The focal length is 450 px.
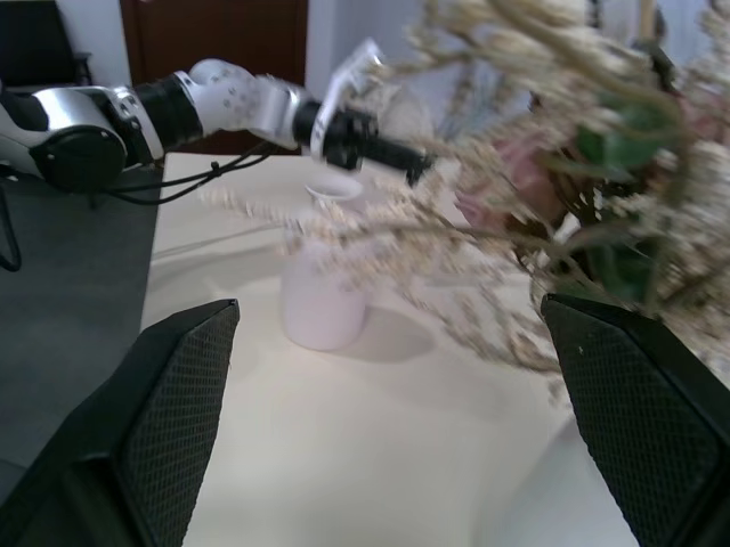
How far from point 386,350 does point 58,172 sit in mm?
291

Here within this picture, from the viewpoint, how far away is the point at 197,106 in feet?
1.247

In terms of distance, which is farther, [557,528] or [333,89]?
[333,89]

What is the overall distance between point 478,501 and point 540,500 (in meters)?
0.087

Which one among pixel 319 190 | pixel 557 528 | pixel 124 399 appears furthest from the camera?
pixel 319 190

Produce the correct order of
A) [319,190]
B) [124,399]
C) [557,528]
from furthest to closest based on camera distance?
[319,190] > [557,528] > [124,399]

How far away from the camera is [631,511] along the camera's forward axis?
0.071 metres

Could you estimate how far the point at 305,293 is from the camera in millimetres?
362

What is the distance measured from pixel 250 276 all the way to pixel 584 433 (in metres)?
0.408

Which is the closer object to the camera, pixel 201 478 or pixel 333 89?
pixel 201 478

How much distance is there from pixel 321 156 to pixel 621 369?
1.223 feet

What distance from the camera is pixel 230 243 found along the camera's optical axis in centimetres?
51.0

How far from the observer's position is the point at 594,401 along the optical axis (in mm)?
81

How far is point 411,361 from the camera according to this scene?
386mm

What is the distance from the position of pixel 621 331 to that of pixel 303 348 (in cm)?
33.0

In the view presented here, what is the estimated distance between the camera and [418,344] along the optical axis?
0.404 metres

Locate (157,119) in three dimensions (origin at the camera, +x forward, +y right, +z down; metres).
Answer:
(0.370, -0.167, -0.128)

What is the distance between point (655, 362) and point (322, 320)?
0.313 meters

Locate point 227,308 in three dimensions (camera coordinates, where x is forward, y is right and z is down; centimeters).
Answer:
(9.6, -2.8, 0.8)

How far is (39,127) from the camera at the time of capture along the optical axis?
31.3 cm

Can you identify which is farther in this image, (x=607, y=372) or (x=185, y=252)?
(x=185, y=252)

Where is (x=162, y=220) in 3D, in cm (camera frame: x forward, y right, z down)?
(52.2, -22.9, -6.1)

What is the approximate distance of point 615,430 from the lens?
0.247ft
